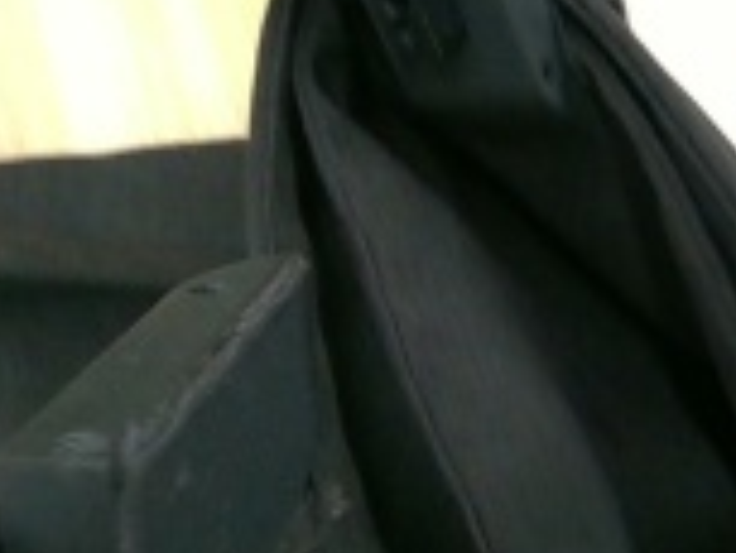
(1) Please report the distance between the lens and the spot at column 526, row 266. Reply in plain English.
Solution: About 0.148 meters from the camera.
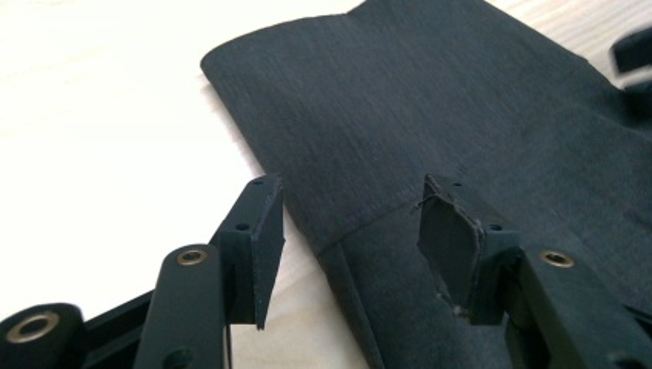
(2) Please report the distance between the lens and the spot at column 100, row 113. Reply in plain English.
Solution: About 0.177 meters from the camera.
